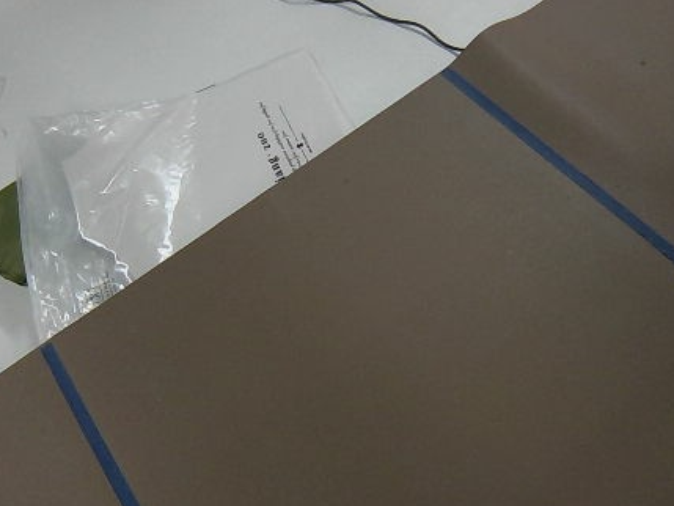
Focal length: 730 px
Is point <459, 322> located more distant from the camera compared to the plastic bag located at <107, 206>? Reply YES or NO. NO.
As seen in the photo, which lies farther from the camera: point <261, 497> or point <324, 159>? Point <324, 159>.
What distance separates point <115, 173> from the camera? Roughly 30.1 inches.
Find the distance between point <308, 260> and the camera. Roughly 22.4 inches.
Depth of point <472, 313> from the viewer? Roughly 20.3 inches.
how far away is point <244, 406> from the camera in this shot Roughly 20.2 inches.
